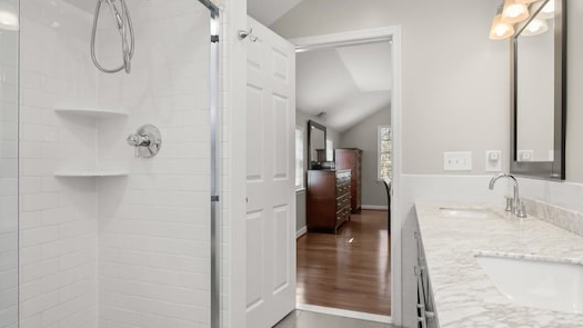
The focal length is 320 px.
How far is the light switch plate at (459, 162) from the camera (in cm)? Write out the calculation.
Endpoints: (443, 161), (471, 161)
True size: about 19.4 cm
Size in the image = 471 - 443 = 28 px
Depth = focal length * true size / size in the image = 320 * 19.4 / 28 = 221.7 cm
